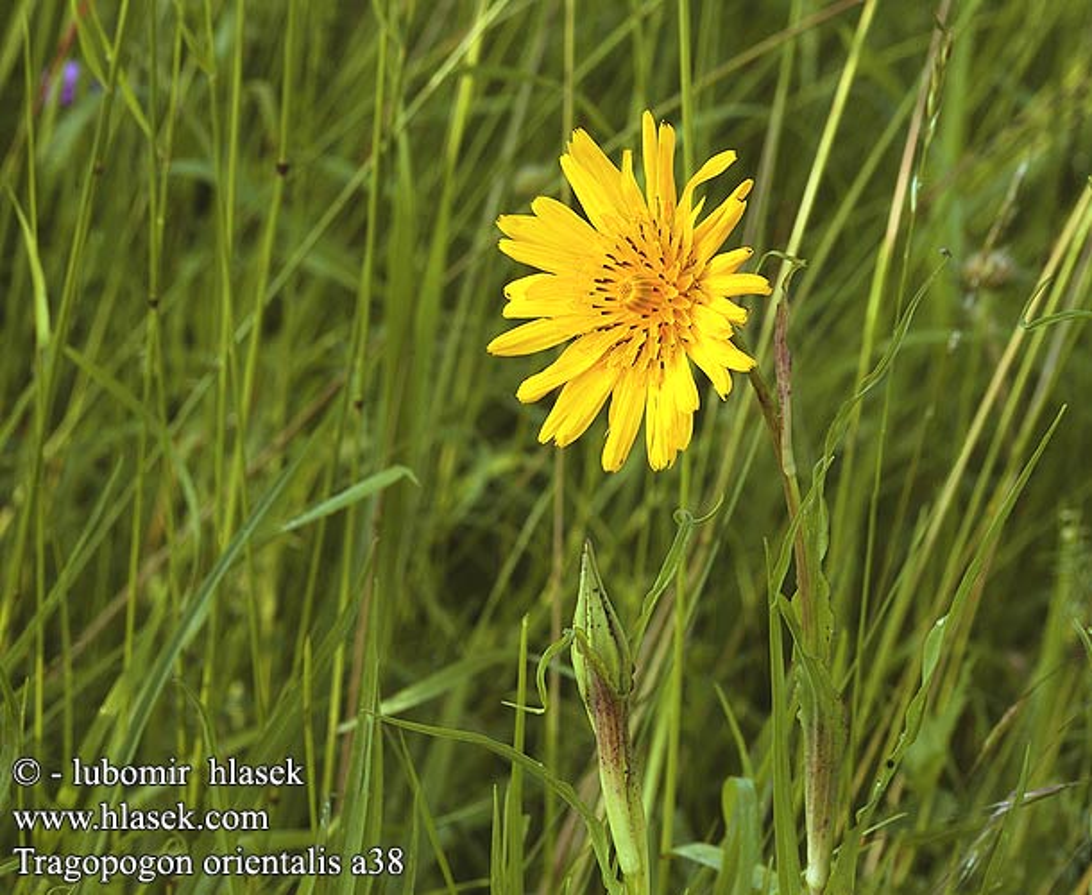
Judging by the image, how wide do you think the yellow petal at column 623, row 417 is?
0.4 centimeters
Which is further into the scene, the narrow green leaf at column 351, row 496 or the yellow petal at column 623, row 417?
The narrow green leaf
